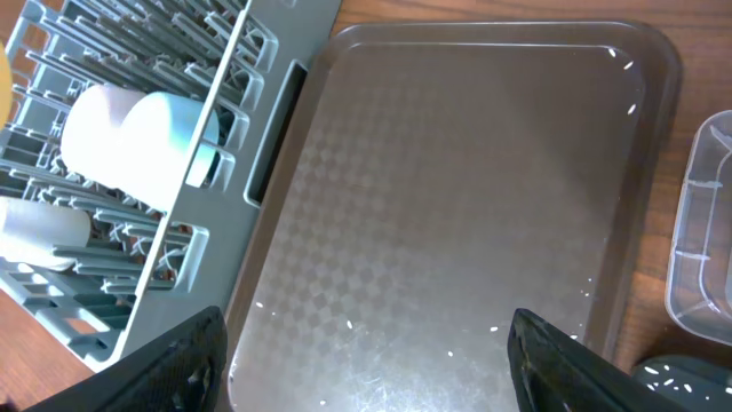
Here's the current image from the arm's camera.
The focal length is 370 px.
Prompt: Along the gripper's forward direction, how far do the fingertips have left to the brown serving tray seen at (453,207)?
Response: 19.6 centimeters

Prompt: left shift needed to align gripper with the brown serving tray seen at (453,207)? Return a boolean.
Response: False

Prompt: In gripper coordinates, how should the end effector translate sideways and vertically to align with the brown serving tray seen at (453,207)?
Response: Right: 7.1 centimeters, then down: 5.4 centimeters

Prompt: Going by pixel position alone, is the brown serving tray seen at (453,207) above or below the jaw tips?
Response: Above

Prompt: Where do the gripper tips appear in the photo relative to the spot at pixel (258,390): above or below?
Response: Above

